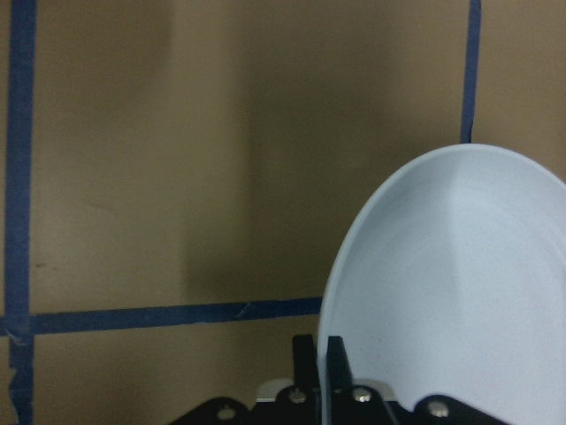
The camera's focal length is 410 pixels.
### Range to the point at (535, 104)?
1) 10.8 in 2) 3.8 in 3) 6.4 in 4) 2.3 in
1

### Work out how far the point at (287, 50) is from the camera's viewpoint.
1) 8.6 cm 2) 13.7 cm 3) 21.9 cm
3

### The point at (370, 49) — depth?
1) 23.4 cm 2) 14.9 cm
1

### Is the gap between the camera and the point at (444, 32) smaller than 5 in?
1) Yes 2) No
2

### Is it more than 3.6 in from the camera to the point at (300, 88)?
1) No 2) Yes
2

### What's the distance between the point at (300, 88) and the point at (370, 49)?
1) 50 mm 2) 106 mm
1

